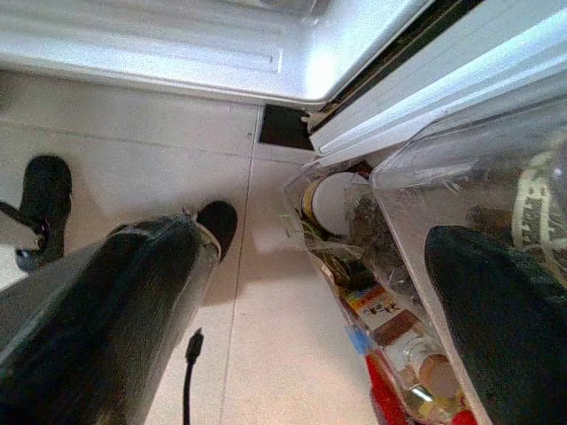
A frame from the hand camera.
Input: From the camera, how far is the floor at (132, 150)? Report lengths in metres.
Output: about 0.616 metres
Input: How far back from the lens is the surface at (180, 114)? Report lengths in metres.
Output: about 0.626 metres
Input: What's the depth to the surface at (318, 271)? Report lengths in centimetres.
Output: about 66.3 centimetres
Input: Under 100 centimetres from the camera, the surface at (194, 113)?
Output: yep
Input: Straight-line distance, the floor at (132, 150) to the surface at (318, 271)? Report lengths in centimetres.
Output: about 39.2 centimetres
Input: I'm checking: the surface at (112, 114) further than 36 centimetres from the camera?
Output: yep
